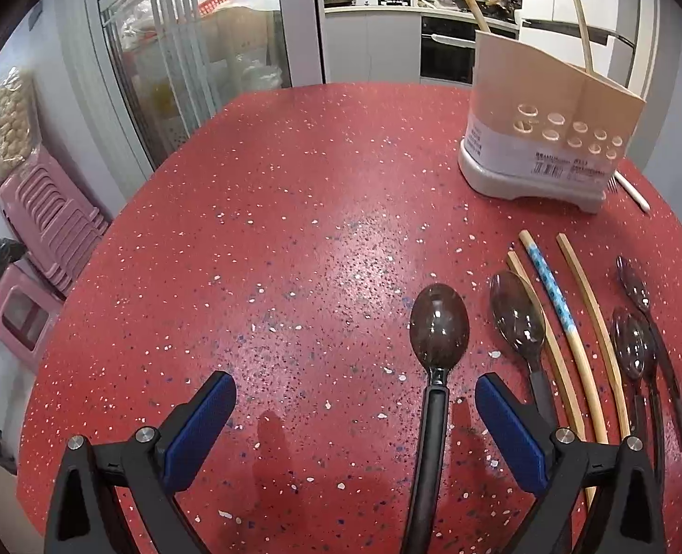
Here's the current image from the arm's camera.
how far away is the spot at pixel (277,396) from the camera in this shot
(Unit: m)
The spot at pixel (277,396) sits about 0.131 metres away.
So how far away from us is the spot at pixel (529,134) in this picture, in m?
That's 0.158 metres.
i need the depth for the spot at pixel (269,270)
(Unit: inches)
About 7.2 inches from the camera.
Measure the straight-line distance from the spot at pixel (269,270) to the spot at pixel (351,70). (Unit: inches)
It's about 79.8 inches.
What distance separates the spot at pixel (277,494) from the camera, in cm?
I'd say 10.1 centimetres.
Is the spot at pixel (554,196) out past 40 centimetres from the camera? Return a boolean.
False
